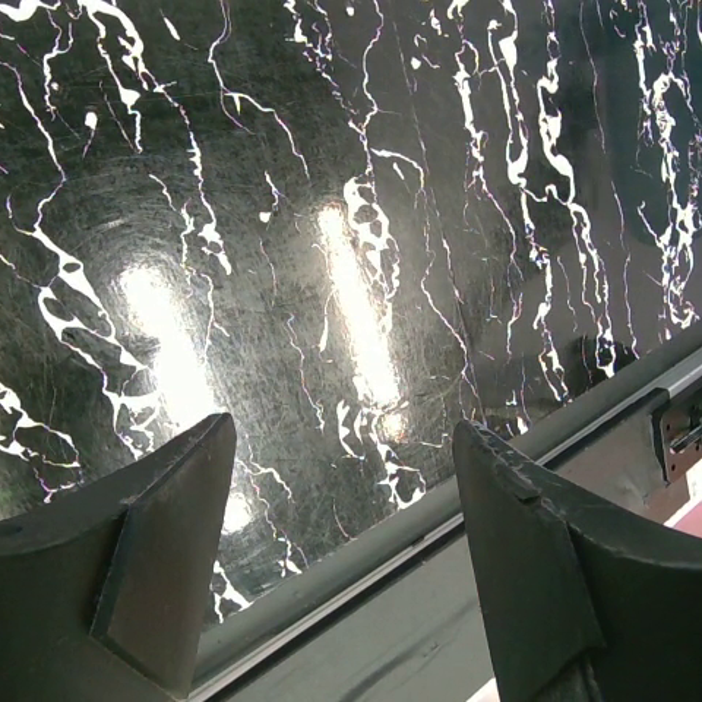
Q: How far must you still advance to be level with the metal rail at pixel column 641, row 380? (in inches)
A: around 8.8 inches
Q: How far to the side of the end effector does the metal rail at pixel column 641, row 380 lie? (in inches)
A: 10.0 inches right
